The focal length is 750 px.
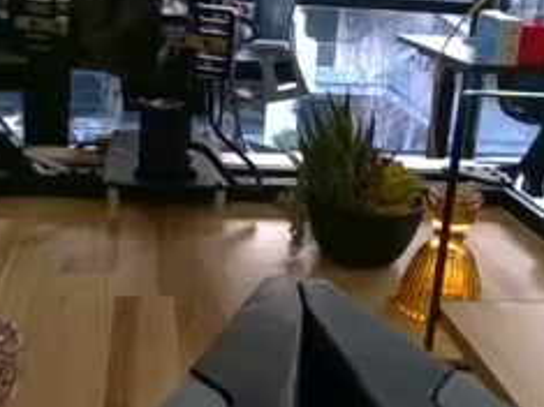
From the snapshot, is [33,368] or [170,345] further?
[170,345]

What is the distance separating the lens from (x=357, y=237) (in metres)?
0.626

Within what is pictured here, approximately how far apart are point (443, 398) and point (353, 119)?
57.8cm

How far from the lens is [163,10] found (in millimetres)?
610

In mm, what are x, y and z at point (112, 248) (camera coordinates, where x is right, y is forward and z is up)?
(-137, 636, -38)

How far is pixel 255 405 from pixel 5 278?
54.0 centimetres

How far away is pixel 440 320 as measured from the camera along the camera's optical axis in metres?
0.474

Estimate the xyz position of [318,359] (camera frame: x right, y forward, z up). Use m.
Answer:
(0.005, 0.085, -0.018)

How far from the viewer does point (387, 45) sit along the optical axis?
3.546m

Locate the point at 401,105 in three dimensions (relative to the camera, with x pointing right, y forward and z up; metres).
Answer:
(0.600, 3.523, 0.460)

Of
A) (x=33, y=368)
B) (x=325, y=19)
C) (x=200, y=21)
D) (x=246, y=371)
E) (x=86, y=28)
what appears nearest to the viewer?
(x=246, y=371)

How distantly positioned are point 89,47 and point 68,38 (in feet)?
0.191

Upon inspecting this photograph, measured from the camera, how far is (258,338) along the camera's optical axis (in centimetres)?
8.3

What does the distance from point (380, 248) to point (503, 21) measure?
1.959m

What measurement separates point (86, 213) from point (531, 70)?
1.971 meters

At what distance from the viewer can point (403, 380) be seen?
7.3 cm

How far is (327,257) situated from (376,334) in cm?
57.3

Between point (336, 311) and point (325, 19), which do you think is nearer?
point (336, 311)

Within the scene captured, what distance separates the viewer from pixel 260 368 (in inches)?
2.97

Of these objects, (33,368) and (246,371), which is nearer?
(246,371)

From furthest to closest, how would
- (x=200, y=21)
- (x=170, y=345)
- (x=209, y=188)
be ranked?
(x=209, y=188) > (x=200, y=21) > (x=170, y=345)

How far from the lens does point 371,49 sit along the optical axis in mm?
3541

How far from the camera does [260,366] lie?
0.076 meters
